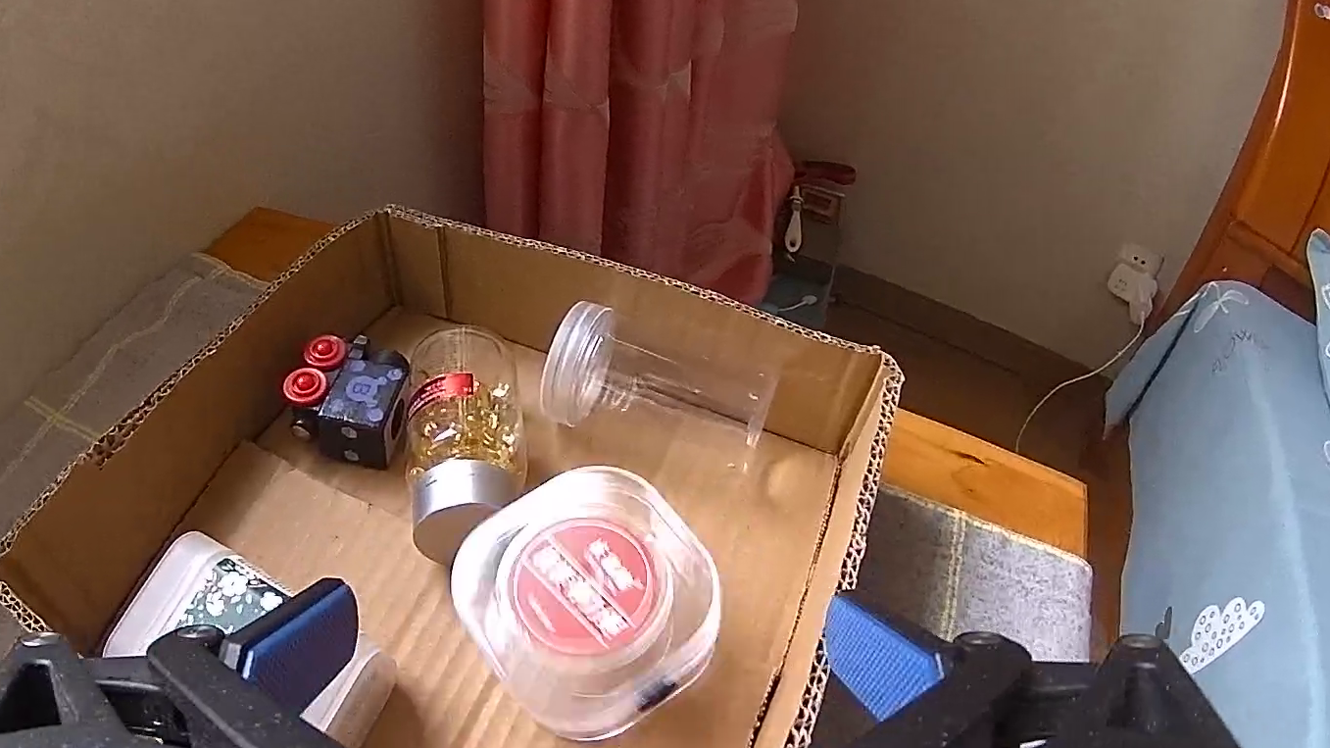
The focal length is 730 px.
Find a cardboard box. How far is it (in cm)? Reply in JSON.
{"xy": [207, 454], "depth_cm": 28.0}
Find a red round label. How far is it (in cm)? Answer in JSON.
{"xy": [582, 582], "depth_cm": 22.1}
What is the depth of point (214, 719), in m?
0.07
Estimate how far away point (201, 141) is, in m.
0.40
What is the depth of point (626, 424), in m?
0.33
